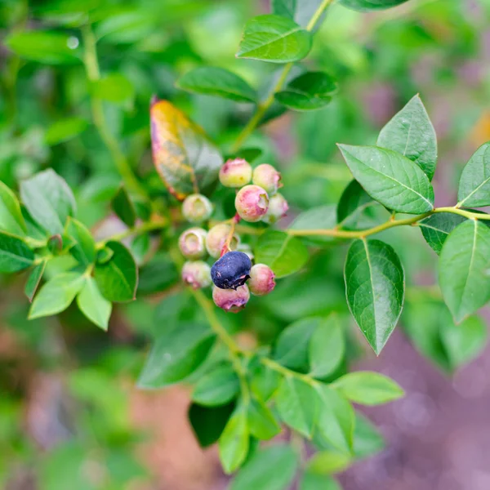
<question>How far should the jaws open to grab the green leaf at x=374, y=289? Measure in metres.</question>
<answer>0.018 m</answer>
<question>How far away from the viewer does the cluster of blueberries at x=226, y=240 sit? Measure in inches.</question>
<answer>Approximately 9.8 in.</answer>
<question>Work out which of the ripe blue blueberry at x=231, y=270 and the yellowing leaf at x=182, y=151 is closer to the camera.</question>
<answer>Looks like the ripe blue blueberry.</answer>
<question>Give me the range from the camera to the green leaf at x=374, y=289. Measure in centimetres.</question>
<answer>23.8 cm or so.</answer>
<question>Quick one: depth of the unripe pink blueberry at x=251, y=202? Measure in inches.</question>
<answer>About 9.7 in from the camera.</answer>
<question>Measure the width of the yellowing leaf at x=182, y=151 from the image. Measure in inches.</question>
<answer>I'd put it at 0.8 in.</answer>
